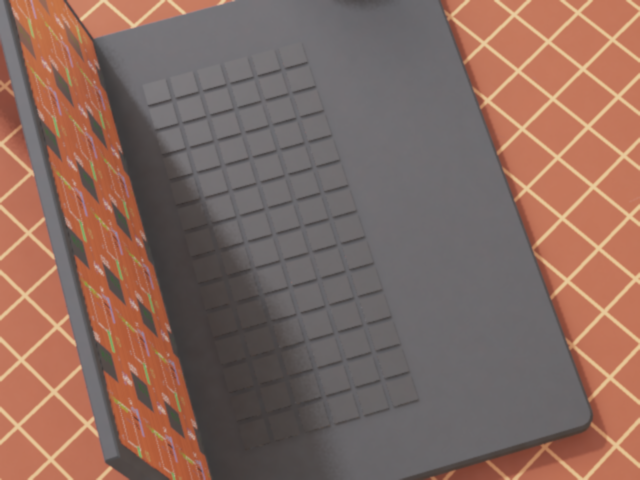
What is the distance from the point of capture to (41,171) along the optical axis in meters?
0.848

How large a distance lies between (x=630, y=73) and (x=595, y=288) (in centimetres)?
15.8

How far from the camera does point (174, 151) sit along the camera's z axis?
108.7 centimetres

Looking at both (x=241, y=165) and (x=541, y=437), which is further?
(x=241, y=165)

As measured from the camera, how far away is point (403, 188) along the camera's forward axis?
42.21 inches

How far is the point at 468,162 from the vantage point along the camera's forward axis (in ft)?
3.536

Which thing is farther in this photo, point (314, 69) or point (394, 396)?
point (314, 69)

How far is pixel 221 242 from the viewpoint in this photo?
1060mm

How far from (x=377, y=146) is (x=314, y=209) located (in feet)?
0.201

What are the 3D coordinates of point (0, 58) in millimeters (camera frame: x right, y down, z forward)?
(-220, -125, 1132)

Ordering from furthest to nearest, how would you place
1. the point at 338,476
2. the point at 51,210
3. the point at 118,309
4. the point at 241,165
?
1. the point at 241,165
2. the point at 338,476
3. the point at 118,309
4. the point at 51,210

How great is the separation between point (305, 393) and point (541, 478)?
0.504 ft

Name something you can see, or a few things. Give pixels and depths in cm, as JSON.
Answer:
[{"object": "laptop", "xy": [287, 243], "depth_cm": 105.9}]

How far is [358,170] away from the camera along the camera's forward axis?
3.537 ft

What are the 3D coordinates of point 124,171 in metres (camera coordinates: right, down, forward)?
(-0.126, -0.044, 1.063)

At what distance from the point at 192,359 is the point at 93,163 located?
0.145 m

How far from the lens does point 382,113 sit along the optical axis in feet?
3.587

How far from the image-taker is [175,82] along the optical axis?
110.6cm
